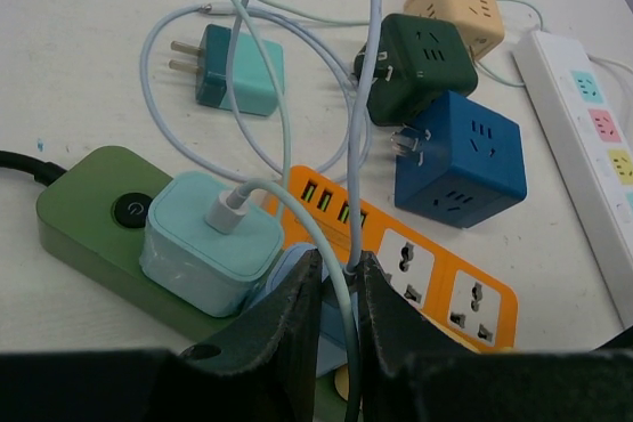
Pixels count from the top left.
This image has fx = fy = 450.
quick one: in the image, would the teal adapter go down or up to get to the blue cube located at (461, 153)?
Up
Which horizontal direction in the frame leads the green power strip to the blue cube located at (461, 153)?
Right
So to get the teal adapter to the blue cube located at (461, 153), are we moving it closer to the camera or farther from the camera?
Farther
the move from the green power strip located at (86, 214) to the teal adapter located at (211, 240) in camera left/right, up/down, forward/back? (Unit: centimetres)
Right 5.9cm, down 0.6cm and back 2.7cm
